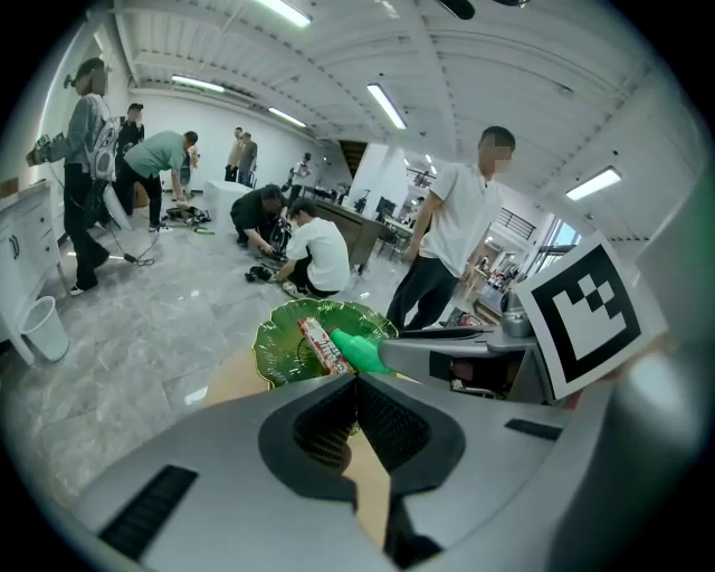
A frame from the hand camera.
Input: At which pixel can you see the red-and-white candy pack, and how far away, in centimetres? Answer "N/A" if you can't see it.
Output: (322,344), 20 cm
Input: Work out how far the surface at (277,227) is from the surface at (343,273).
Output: 100 cm
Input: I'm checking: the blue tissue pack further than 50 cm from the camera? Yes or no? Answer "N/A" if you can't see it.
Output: N/A
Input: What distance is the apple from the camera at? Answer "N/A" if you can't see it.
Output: N/A
